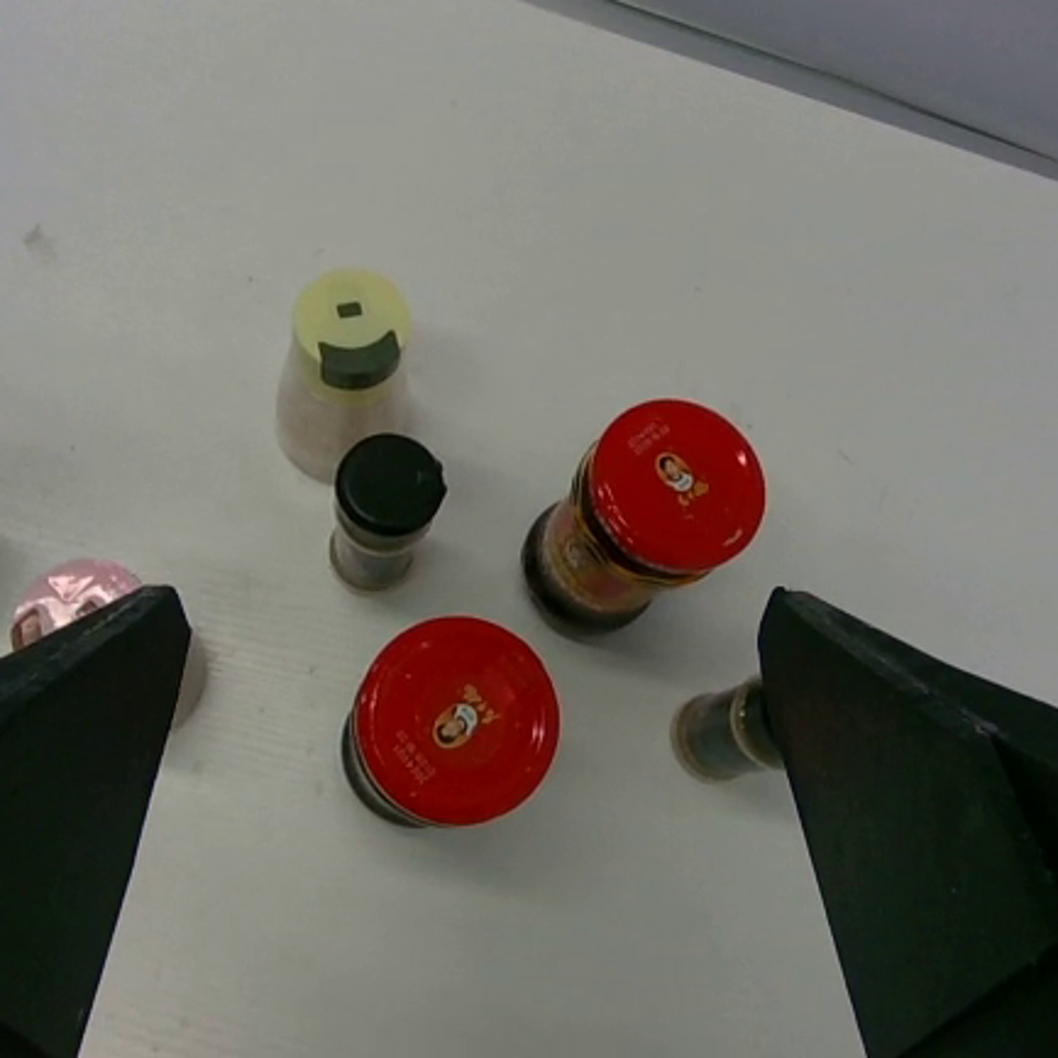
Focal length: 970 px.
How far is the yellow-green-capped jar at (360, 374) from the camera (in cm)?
40.5
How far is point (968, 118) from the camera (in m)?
0.639
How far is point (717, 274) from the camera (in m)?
0.545
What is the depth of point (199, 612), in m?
0.433
